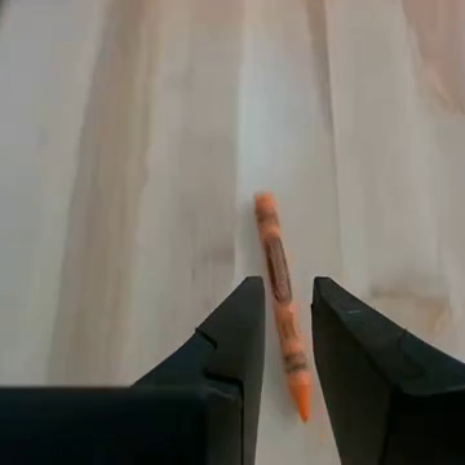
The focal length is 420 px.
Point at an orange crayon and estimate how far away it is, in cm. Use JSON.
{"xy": [286, 309], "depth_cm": 17.0}
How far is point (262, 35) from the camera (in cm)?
22.9
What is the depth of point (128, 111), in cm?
21.1
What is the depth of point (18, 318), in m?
0.173
